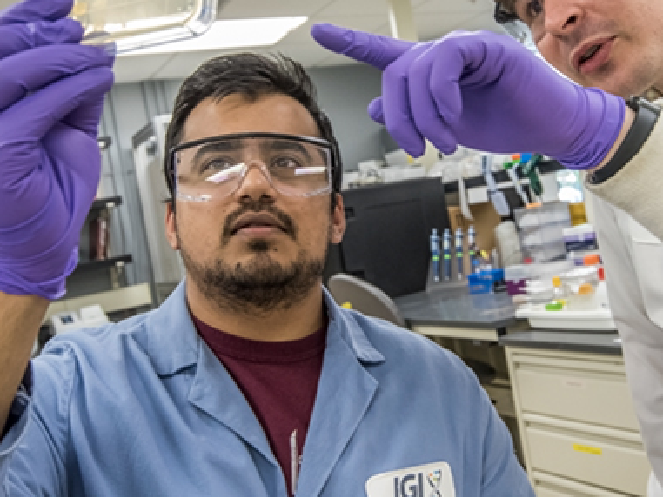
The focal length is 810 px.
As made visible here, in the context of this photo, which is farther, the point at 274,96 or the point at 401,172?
the point at 401,172

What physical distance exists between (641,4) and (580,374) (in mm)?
1393

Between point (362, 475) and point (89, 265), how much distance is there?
5910 mm

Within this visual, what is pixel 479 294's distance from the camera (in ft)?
11.8

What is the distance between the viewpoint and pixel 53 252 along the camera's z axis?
836 millimetres

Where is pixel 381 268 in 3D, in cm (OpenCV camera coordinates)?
(25, 10, 399)

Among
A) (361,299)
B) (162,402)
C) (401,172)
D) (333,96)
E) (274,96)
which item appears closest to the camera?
(162,402)

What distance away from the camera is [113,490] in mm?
1067

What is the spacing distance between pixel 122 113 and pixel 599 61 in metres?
6.91

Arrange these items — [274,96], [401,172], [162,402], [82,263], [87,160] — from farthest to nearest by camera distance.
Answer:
[82,263] > [401,172] > [274,96] > [162,402] > [87,160]

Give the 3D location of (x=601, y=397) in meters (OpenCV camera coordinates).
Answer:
(0.76, 0.42, 2.20)

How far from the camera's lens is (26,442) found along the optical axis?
40.6 inches

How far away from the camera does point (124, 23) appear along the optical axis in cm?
94

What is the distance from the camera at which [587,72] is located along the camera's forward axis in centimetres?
117

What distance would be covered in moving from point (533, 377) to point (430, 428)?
1.38m

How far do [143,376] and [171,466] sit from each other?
15 cm

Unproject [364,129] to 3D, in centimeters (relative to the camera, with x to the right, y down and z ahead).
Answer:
(35, -119, 825)

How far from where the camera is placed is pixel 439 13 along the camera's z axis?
262 inches

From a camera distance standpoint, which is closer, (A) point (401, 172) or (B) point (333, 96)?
(A) point (401, 172)

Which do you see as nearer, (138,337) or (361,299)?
(138,337)

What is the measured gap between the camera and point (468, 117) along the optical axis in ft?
3.16

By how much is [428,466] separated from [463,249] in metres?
3.00

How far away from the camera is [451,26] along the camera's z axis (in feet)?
23.4
